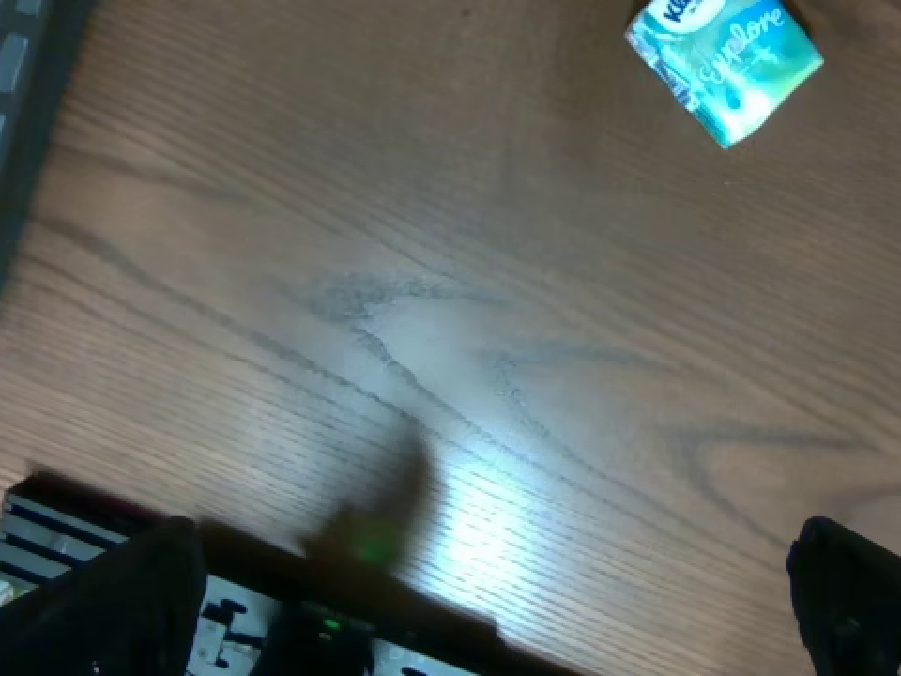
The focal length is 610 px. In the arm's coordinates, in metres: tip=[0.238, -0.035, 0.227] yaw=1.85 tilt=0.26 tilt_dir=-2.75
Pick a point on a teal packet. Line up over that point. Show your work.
Teal packet: pixel (731, 53)
Going straight down, the gripper lands at: (501, 315)
Error right in the picture ≈ 0.101 m
Error up in the picture ≈ 0.125 m
Picture right, in the arm's axes = (cos(yaw), sin(yaw)) = (cos(1.85), sin(1.85)) = (-0.276, 0.961)
Picture up, in the arm's axes = (-sin(yaw), cos(yaw)) = (-0.961, -0.276)
Move = error right × picture right + error up × picture up = 0.101 × (-0.276, 0.961) + 0.125 × (-0.961, -0.276) = (-0.148, 0.063) m
Target = tip + move = (0.238, -0.035) + (-0.148, 0.063) = (0.090, 0.028) m
Distance to move = √((-0.148)² + 0.063²) = 0.161 m
Lined up to begin with (within 0.02 m)? 0.161 ≥ 0.02, so no
